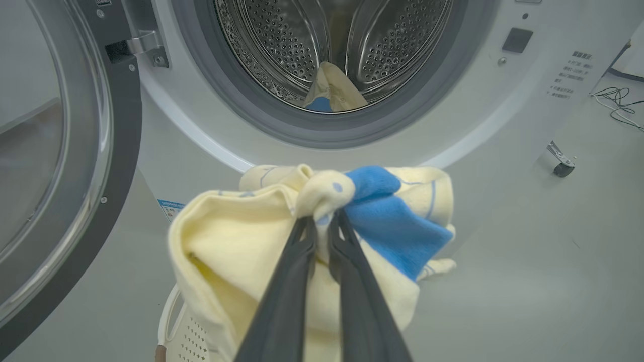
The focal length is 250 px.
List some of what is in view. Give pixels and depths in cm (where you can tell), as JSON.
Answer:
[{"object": "clothes", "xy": [226, 242]}, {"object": "washing machine", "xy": [478, 101], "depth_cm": 28.9}]

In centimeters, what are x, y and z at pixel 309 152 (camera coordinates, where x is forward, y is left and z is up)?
(37.5, 1.9, 3.6)

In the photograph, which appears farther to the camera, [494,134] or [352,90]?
[352,90]

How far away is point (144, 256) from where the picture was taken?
53.4 cm

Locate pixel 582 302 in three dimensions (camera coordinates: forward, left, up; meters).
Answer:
(0.533, -0.607, -0.297)

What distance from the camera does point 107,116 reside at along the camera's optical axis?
0.172 meters

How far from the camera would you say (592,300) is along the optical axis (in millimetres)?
541

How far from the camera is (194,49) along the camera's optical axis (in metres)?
0.285

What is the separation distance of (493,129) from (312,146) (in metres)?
0.236

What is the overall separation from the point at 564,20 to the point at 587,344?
2.105ft

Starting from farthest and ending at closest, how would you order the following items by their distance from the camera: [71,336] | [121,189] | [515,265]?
[515,265], [71,336], [121,189]

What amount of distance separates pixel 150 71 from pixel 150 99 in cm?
3.6

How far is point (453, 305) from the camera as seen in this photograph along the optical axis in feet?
1.667

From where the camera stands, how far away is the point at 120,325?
1.432 ft

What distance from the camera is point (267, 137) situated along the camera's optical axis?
14.43 inches

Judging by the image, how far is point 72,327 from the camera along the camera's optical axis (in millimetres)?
429

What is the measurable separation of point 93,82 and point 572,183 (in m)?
1.294

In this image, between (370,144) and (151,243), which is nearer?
(370,144)
